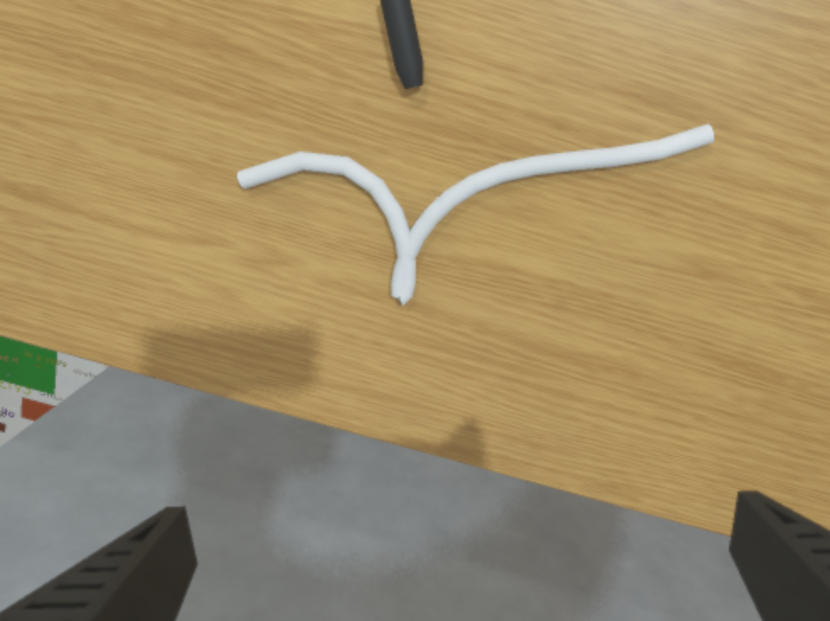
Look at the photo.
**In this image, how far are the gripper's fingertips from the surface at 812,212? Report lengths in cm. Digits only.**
20

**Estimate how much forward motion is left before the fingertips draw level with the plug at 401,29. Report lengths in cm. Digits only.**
14

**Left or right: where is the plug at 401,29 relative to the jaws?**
left

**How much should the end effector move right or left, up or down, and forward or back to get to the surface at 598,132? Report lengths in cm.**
right: 5, then up: 6, then forward: 15

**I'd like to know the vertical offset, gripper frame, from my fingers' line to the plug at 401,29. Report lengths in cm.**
up: 9

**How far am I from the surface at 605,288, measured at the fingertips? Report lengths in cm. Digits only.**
16

